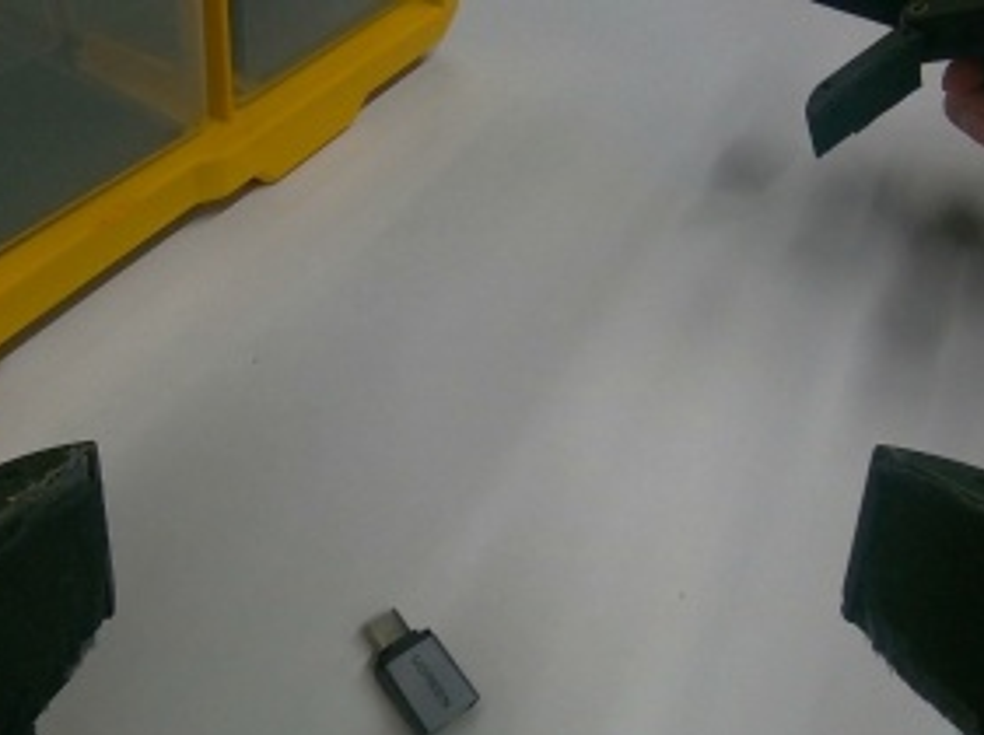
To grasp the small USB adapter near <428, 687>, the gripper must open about 0.6 inches.
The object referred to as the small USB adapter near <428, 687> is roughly 1.1 inches long.
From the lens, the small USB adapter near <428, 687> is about 6.2 inches away.
